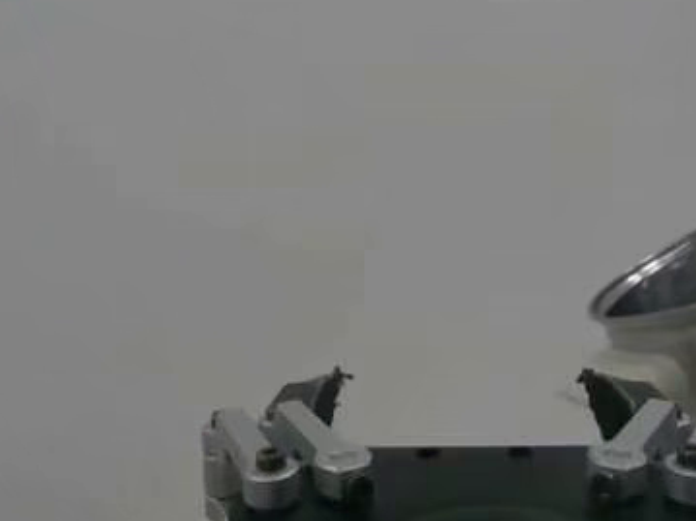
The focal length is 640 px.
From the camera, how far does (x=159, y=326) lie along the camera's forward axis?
625 mm

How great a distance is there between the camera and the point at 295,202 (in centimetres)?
63.6

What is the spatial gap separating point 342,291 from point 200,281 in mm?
134

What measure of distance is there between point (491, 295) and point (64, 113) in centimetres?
44.4

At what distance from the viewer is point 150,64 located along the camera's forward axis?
2.061ft

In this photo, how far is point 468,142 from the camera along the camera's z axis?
654 mm

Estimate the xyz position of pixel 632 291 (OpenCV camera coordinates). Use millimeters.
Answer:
(199, 22, 426)

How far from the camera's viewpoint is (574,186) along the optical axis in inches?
26.23

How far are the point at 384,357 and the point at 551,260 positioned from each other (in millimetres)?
203

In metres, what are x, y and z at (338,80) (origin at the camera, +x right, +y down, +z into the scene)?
(-0.008, -0.181, 0.643)

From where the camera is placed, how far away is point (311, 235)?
63.7 centimetres

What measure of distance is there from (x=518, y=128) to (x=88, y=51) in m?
0.43

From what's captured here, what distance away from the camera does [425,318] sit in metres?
0.64

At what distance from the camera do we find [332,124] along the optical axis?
25.22 inches

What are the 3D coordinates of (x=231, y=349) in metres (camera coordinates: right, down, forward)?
(-0.108, 0.084, 0.630)

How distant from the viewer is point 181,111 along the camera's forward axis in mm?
629

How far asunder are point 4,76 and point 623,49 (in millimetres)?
626

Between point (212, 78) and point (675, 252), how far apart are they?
1.471 feet
